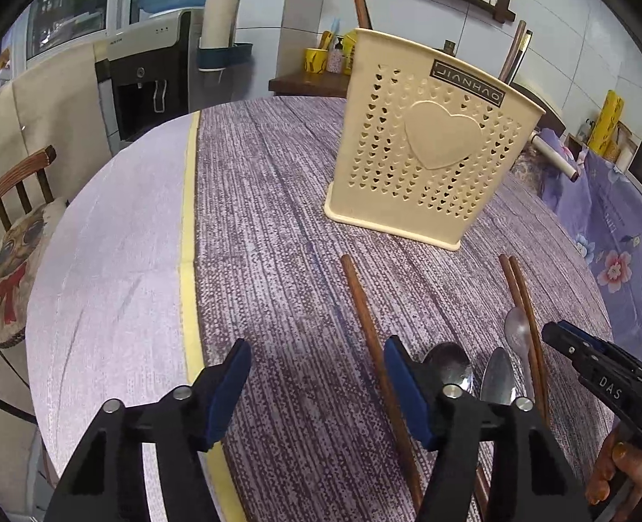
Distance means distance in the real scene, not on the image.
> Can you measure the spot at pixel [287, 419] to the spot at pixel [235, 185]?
20.5 centimetres
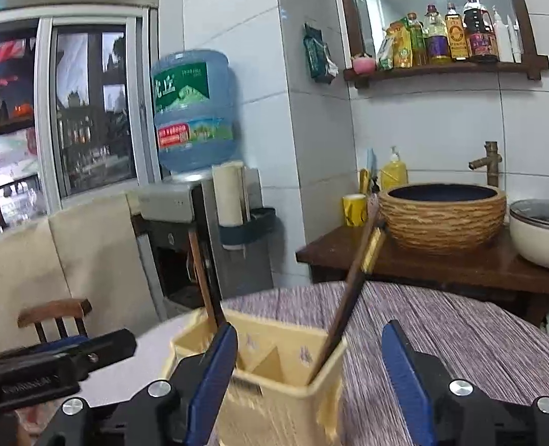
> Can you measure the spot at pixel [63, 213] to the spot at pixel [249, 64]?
76.3 centimetres
